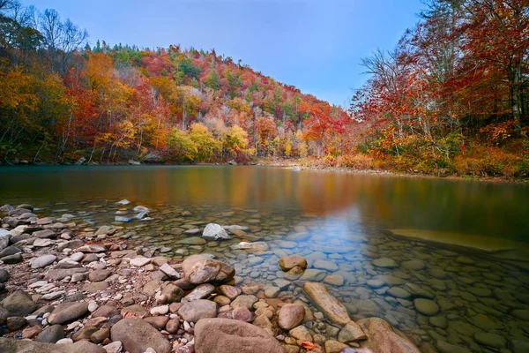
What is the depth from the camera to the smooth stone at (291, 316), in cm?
185.0
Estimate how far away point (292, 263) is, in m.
2.838
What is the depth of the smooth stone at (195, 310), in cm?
185.4
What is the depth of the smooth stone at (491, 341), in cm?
168.0
